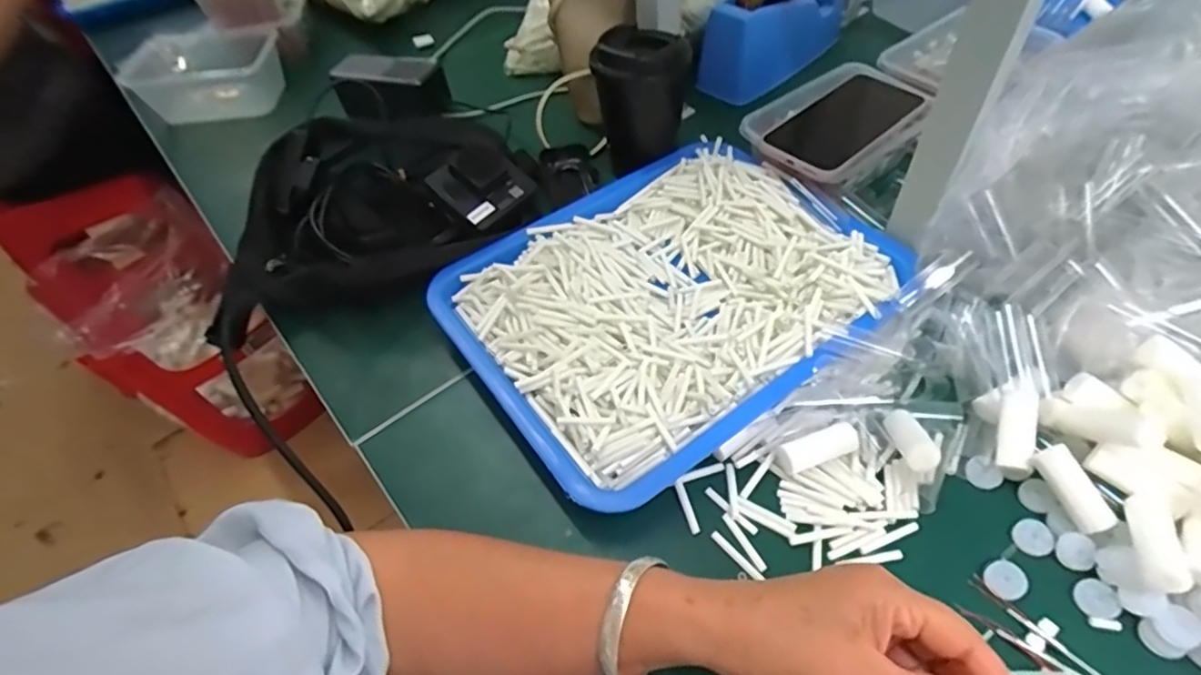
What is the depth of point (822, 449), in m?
0.389
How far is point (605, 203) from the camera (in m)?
0.475
